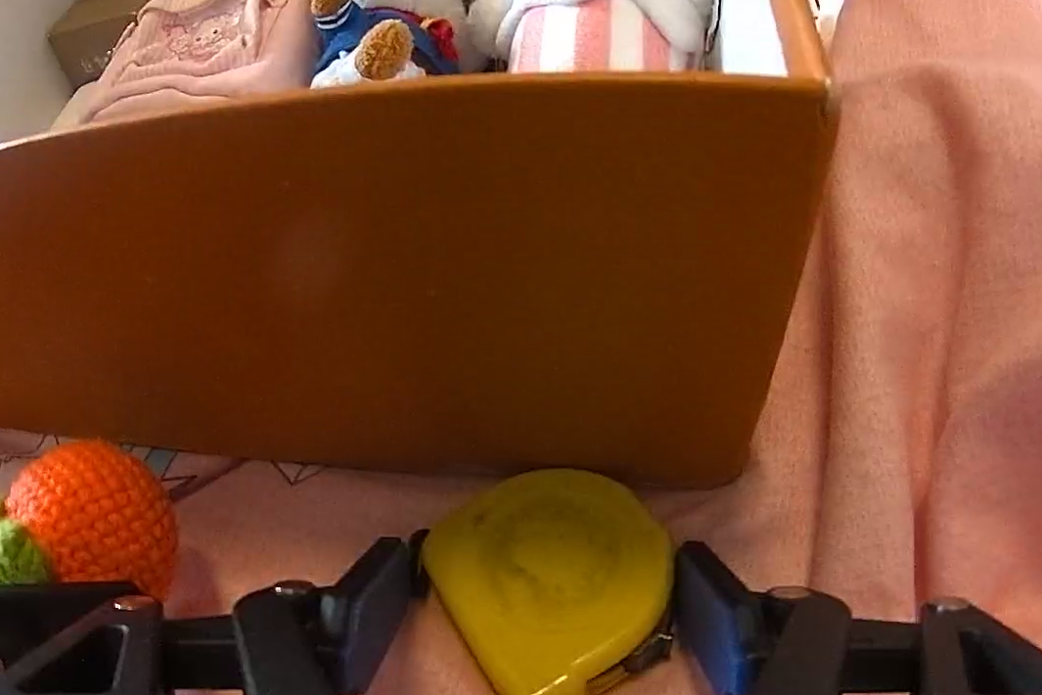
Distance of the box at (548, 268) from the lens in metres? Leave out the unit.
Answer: 0.110
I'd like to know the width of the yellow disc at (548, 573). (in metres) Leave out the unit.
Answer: 0.043
